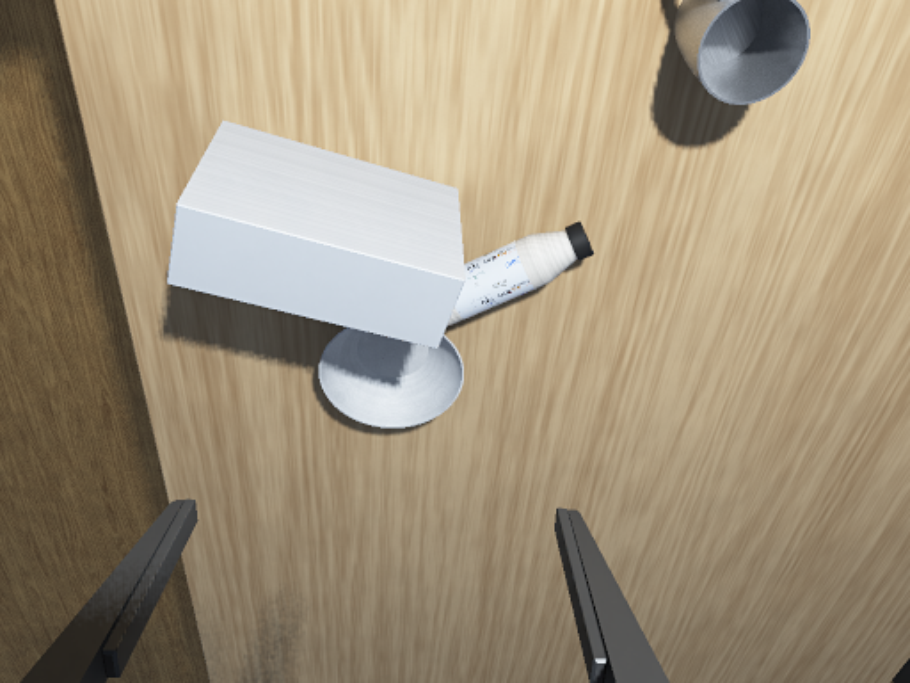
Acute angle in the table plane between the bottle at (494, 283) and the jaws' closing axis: 29 degrees
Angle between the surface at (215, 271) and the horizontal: 0 degrees
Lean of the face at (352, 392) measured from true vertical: 40 degrees
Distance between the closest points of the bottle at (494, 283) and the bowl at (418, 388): 0.01 metres
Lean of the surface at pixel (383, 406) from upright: 39 degrees
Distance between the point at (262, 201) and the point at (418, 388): 0.28 metres
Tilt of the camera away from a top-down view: 37 degrees
